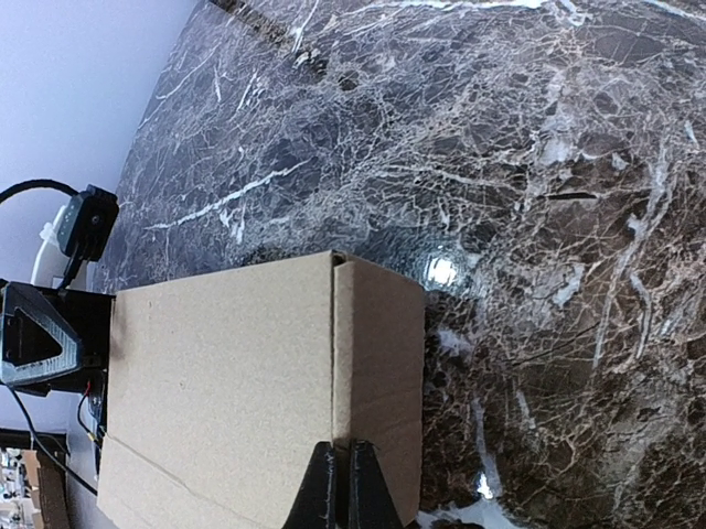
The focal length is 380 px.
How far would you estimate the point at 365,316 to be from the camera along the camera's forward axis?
0.104 meters

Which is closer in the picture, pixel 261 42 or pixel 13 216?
pixel 261 42

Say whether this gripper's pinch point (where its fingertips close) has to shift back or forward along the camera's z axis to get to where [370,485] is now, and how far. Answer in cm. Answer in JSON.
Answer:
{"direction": "back", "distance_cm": 2.3}

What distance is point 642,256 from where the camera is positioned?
0.093 m

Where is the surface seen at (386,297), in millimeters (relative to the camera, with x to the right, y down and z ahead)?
(13, 10, 115)

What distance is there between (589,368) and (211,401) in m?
0.128

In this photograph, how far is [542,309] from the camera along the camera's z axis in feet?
0.369

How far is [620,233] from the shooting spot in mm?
99

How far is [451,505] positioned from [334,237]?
0.130 m

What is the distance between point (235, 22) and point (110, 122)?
1.214 ft

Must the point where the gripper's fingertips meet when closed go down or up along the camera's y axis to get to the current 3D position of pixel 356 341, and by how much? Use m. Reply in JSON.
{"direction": "up", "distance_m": 0.032}

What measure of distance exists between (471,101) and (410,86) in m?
0.038

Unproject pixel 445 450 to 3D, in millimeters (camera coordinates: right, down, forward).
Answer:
(37, 67, 122)

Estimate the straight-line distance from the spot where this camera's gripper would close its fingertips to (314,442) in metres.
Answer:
0.009

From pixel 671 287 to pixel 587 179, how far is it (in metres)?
0.047

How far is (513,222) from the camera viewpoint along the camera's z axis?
0.126 m

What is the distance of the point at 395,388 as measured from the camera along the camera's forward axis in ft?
0.375

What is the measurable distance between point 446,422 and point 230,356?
80 millimetres

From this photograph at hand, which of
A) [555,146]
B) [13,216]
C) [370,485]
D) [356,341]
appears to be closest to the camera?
[370,485]

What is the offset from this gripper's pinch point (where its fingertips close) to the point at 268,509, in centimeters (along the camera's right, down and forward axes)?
(-2.4, 2.5, 0.7)

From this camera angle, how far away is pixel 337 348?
9.8 centimetres

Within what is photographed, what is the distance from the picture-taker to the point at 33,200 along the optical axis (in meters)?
0.510

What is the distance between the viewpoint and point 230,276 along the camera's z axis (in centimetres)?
13.1

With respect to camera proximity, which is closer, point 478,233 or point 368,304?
point 368,304

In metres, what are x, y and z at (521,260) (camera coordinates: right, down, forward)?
(0.062, -0.002, 0.121)

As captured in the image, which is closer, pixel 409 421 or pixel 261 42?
pixel 409 421

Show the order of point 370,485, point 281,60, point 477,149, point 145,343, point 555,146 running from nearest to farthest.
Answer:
point 370,485 → point 555,146 → point 477,149 → point 145,343 → point 281,60
